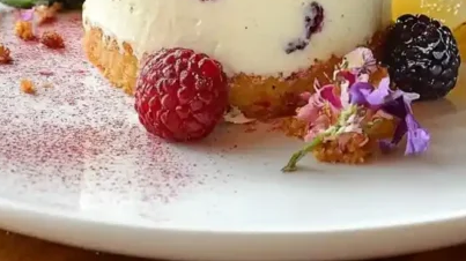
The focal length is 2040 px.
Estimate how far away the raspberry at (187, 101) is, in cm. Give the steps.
Endpoints: (134, 95), (228, 95)
True size: about 2.0 cm
Size in pixels = 228 - 134 = 94 px
Depth = focal length * true size / size in pixels = 2040 * 2.0 / 94 = 43.4 cm
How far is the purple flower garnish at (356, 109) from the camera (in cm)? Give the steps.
Endpoints: (290, 129), (427, 130)
True size: about 2.9 cm
Size in pixels = sqrt((427 - 290)^2 + (130 - 129)^2) = 137 px
Depth = focal length * true size / size in pixels = 2040 * 2.9 / 137 = 43.2 cm
